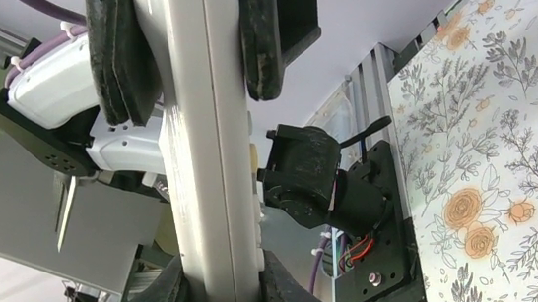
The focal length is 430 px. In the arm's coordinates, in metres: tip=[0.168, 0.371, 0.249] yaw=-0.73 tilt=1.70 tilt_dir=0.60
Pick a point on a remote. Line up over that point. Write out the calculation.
Remote: pixel (213, 160)
Spot straight below the gripper: right of the image
Error right in the image ≈ 0.047 m (measured parallel to the ground, though from here the point appears left of the landing spot)
Error up in the image ≈ -0.030 m
Image right, in the arm's axes = (cos(yaw), sin(yaw)) = (cos(-0.73), sin(-0.73)) = (0.745, -0.667)
Image up, in the arm's axes = (-sin(yaw), cos(yaw)) = (0.667, 0.745)
Move = error right * image right + error up * image up = 0.047 * (0.745, -0.667) + (-0.030) * (0.667, 0.745) = (0.015, -0.054) m
Goal = tip + move = (0.168, 0.371) + (0.015, -0.054) = (0.183, 0.317) m
Length of the move = sqrt(0.015^2 + (-0.054)^2) = 0.056 m
Lined up before the move (within 0.02 m)? 0.056 >= 0.02, so no
